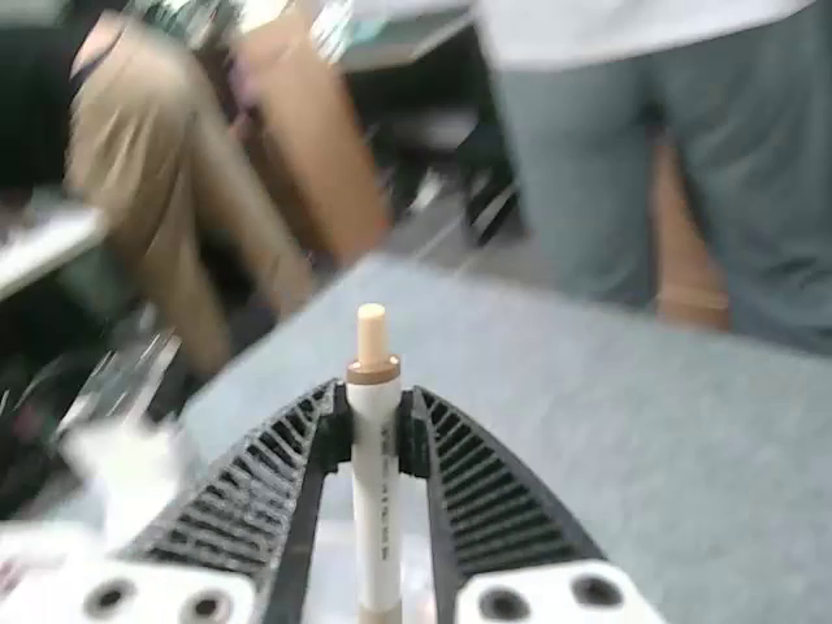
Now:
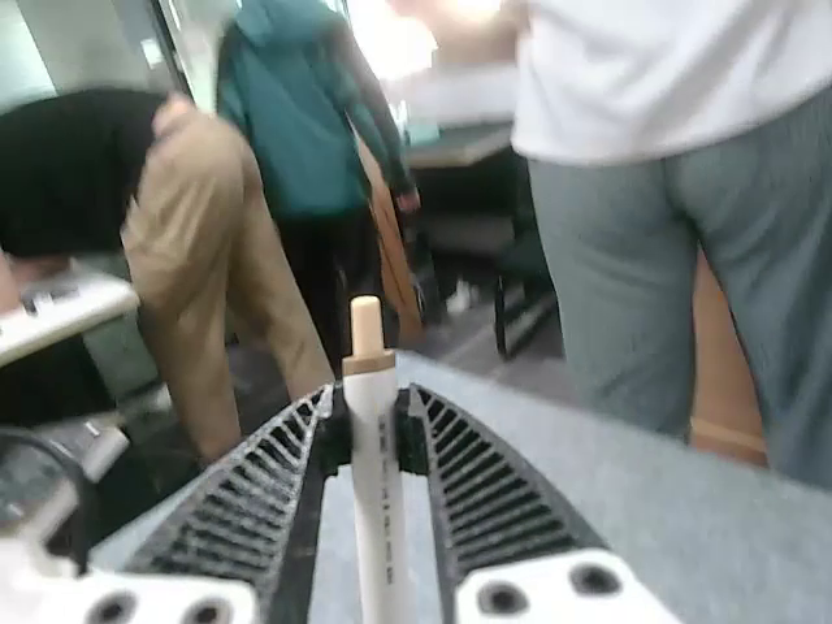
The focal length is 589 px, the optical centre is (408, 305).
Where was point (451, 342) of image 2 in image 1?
[419, 238]
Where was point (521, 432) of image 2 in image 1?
[492, 320]
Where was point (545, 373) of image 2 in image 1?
[514, 257]
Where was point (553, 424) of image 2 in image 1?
[519, 309]
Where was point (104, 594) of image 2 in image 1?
on the gripper
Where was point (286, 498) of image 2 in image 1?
on the gripper
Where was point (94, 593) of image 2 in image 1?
on the gripper
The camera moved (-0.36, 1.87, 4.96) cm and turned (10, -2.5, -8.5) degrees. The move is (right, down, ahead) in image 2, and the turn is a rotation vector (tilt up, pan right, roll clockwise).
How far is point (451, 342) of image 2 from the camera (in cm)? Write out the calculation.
Match in image 1: (419, 238)
Lens distortion: small
Without the rotation = (419, 238) rotated by (-10, 2.5, 8.5) degrees = (447, 345)
Parallax in x = 447 - 451 = -4 px, too small to triangulate
Estimated depth ≈ 202.9 cm
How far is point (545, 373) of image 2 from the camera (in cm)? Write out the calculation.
Match in image 1: (514, 257)
Lens distortion: small
Without the rotation = (514, 257) rotated by (-10, 2.5, 8.5) degrees = (539, 378)
Parallax in x = 539 - 545 = -6 px, too small to triangulate
Estimated depth ≈ 175.0 cm
